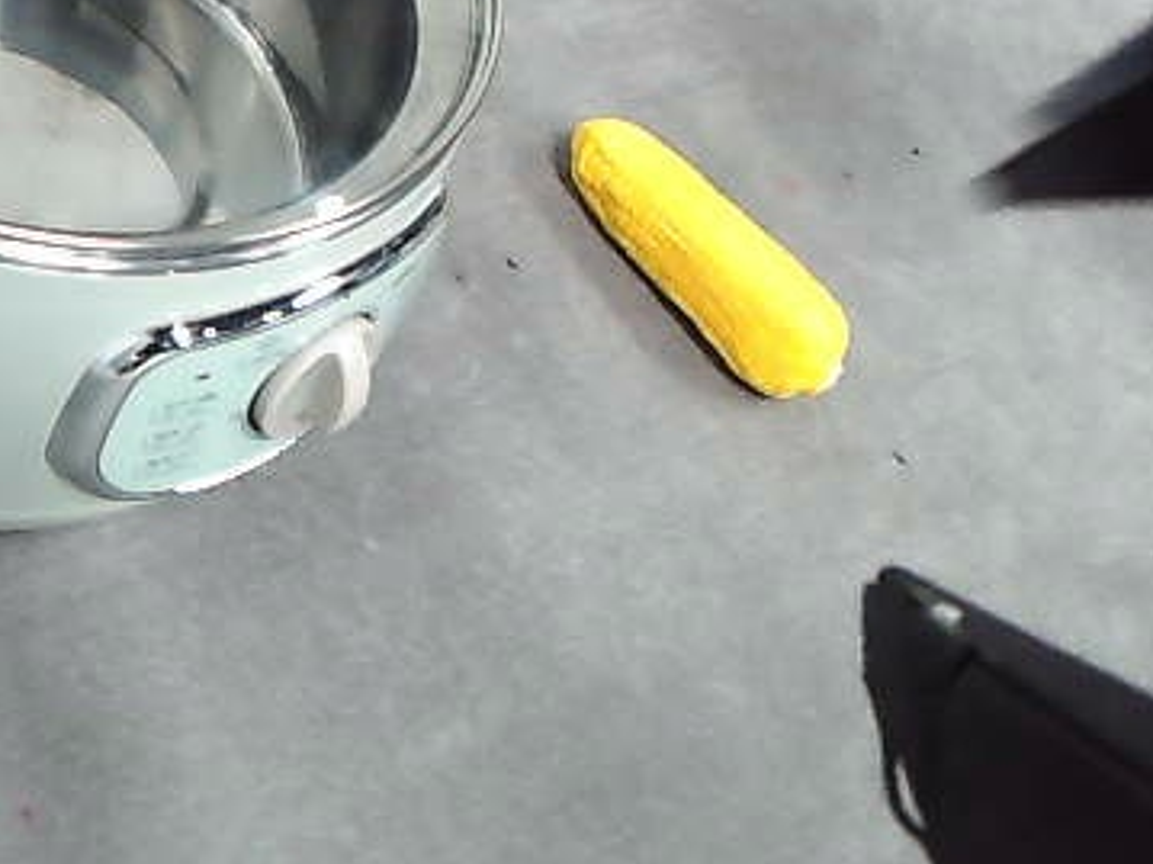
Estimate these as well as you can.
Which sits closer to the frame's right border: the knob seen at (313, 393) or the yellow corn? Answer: The yellow corn.
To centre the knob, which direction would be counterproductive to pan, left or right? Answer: Right.
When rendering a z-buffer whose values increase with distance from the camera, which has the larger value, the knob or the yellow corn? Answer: The yellow corn.
